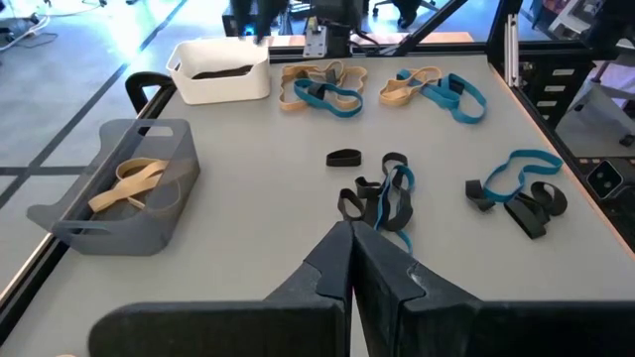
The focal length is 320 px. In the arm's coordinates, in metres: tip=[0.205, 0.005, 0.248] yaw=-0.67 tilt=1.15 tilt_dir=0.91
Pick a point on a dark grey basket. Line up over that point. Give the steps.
Dark grey basket: at (124, 231)
Going straight down, the gripper lands: below the picture
Gap right in the picture ≈ -0.240 m
Gap up in the picture ≈ 0.157 m
Picture right, in the arm's axes = (cos(yaw), sin(yaw)) = (cos(-0.67), sin(-0.67)) = (0.784, -0.621)
Picture up, in the arm's axes = (-sin(yaw), cos(yaw)) = (0.621, 0.784)
Move = gap right * picture right + gap up * picture up = -0.240 * (0.784, -0.621) + 0.157 * (0.621, 0.784) = (-0.091, 0.272) m
Target = tip + move = (0.205, 0.005) + (-0.091, 0.272) = (0.114, 0.277) m
Distance to move = sqrt((-0.091)^2 + 0.272^2) = 0.287 m
Lined up before the move (within 0.02 m)? 0.287 >= 0.02, so no
